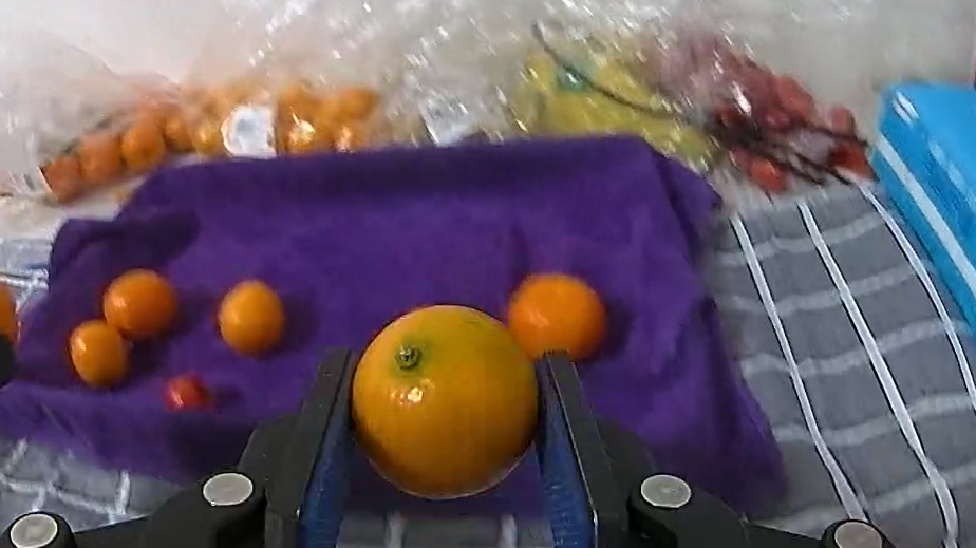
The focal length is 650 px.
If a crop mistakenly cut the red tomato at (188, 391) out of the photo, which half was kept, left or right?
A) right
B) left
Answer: A
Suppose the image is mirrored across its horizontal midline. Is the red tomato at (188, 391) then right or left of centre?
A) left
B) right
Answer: A
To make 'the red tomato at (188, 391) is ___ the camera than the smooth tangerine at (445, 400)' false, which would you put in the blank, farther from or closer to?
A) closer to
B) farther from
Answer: A
